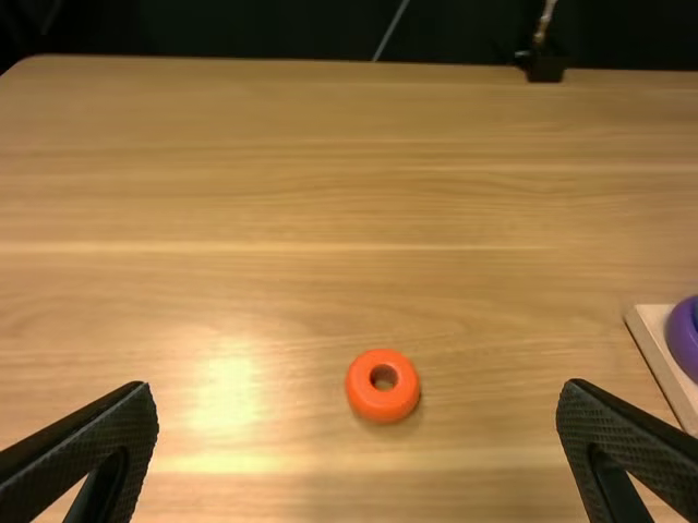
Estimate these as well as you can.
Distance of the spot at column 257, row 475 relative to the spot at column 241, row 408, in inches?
approx 1.6 in
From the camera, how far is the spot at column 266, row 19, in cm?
Close to 57.9 cm.
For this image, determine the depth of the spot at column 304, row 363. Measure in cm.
I'd estimate 26.9 cm.
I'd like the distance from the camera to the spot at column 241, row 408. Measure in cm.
The spot at column 241, row 408 sits about 24.8 cm away.
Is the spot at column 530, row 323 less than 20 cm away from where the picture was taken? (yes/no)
No
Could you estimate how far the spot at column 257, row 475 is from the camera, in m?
Roughly 0.223 m.
